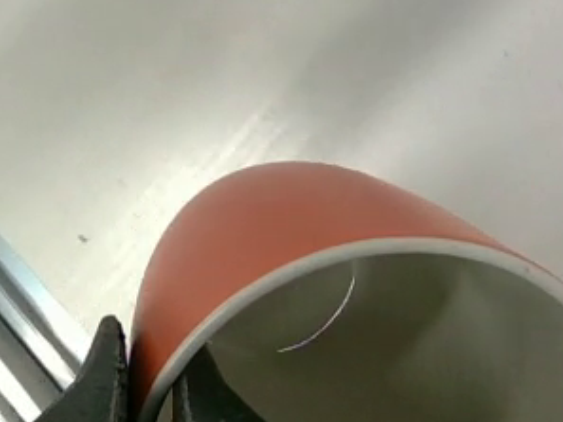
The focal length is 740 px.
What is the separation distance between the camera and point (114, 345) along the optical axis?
12.4 centimetres

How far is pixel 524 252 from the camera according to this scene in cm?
27.1

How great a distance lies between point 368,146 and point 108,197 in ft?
0.354

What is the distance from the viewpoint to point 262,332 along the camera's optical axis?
0.692 ft

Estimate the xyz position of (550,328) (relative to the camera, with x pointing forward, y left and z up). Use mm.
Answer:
(136, -46, -21)

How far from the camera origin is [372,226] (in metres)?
0.120

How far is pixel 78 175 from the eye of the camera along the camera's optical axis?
30.9 cm

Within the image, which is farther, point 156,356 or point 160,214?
point 160,214

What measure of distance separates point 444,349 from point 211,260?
0.069 m

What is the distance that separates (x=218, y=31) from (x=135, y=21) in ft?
0.121

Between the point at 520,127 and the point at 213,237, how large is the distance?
16.1cm

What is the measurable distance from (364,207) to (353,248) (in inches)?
0.81

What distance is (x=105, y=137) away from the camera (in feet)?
1.005

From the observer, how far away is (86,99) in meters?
0.308

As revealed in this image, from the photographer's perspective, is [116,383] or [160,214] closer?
[116,383]

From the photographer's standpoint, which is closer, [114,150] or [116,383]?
[116,383]

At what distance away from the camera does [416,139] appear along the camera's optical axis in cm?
27.9

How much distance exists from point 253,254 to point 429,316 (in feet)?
0.241

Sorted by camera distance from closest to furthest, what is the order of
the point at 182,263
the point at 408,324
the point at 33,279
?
the point at 182,263
the point at 408,324
the point at 33,279

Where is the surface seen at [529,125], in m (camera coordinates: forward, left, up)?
(0.270, -0.084, 0.029)

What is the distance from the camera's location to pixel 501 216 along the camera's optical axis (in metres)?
0.273

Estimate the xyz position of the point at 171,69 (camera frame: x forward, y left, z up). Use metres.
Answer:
(0.300, 0.045, 0.058)

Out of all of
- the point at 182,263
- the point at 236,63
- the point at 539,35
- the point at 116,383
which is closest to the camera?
the point at 116,383
